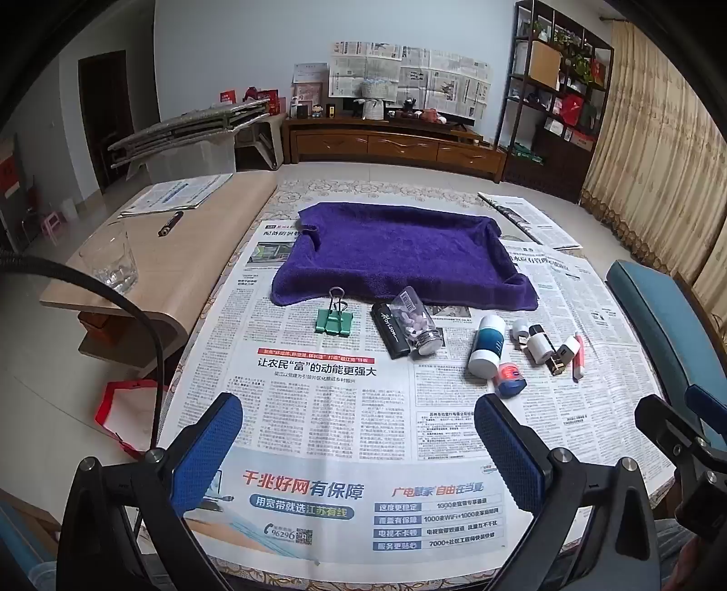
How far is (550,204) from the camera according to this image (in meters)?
1.890

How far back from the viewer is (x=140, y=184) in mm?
1693

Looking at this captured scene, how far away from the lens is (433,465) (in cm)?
22.8

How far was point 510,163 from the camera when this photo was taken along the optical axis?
6.282 ft

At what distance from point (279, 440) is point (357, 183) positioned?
615 millimetres

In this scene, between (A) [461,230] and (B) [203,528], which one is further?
(A) [461,230]

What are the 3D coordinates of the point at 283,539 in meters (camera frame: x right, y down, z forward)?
(-0.064, 0.189, 0.175)

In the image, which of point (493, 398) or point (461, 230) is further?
point (461, 230)

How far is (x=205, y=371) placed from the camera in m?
0.281

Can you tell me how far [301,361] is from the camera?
0.300 meters

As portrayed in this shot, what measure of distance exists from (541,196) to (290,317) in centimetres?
266.3

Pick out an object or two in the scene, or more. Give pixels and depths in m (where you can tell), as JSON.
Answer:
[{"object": "green binder clip", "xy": [334, 318], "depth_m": 0.339}, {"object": "glass", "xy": [109, 263]}, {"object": "black lighter", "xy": [391, 336], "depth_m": 0.318}, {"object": "purple towel", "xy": [404, 254], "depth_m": 0.436}, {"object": "low wooden side table", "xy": [191, 254], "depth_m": 0.358}, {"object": "cable", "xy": [155, 338]}]

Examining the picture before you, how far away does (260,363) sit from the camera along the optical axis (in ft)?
0.964

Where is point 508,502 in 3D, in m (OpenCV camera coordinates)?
(0.145, 0.179, 0.197)

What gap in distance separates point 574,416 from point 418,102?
230.6cm

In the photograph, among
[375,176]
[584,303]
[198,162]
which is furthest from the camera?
[375,176]

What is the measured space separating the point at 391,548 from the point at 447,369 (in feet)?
0.652

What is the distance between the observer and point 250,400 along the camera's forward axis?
0.868ft
